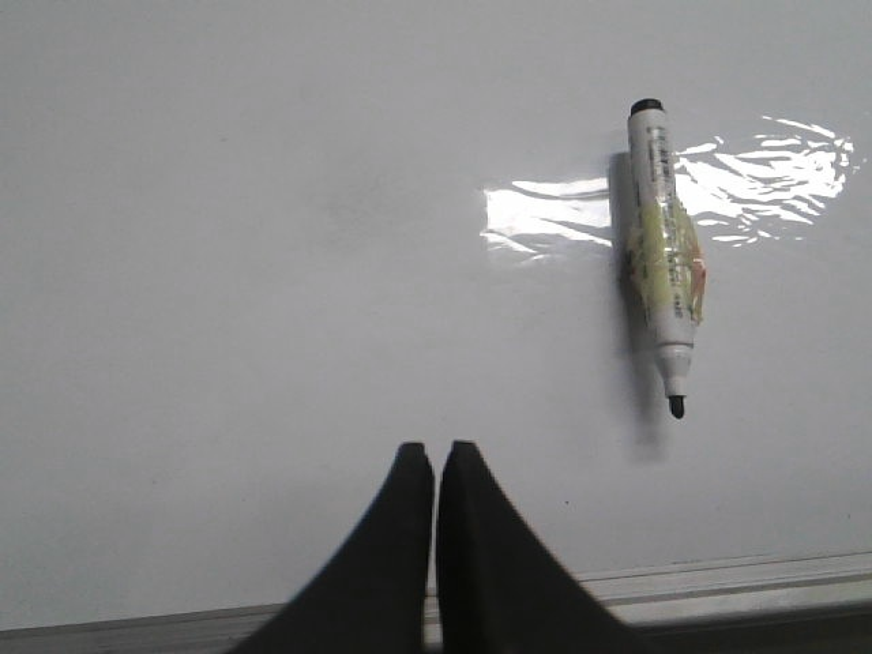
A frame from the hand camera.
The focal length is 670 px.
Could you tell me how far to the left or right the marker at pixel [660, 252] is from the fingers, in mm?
86 to the right

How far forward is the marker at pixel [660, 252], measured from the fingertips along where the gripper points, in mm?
144

